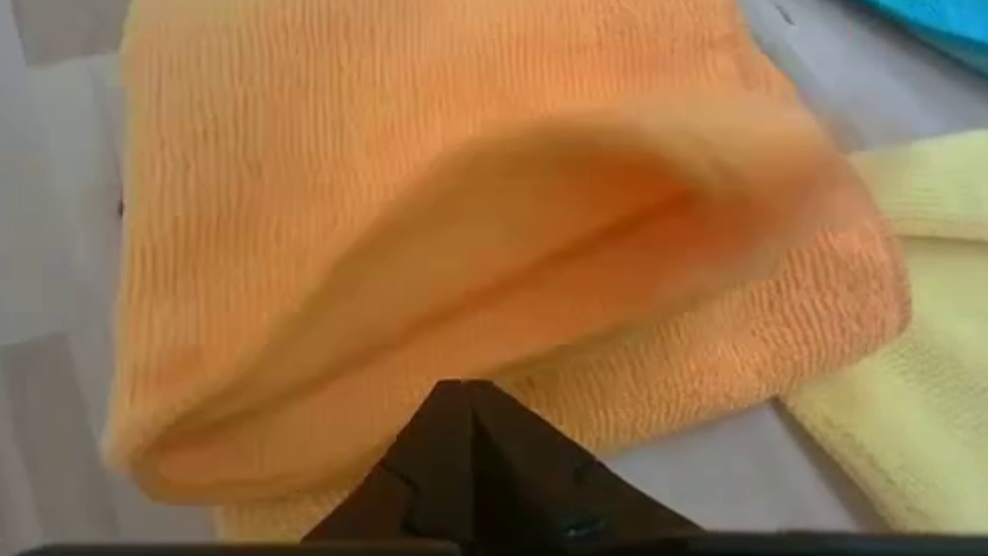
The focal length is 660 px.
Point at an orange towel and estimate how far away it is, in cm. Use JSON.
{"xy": [417, 107], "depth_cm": 15.0}
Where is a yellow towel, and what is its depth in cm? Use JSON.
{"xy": [922, 418], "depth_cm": 15.5}
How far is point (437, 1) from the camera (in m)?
0.160
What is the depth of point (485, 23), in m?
0.159
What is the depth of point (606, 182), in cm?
12.7
